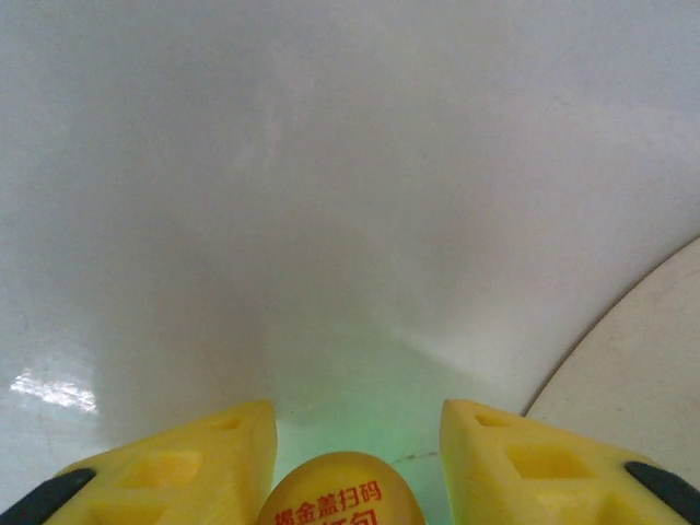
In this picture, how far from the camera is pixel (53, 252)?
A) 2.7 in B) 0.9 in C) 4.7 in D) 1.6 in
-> A
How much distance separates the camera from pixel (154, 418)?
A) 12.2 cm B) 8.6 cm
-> B
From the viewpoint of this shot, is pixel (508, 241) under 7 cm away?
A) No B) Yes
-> A
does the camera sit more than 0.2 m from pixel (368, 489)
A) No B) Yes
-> A
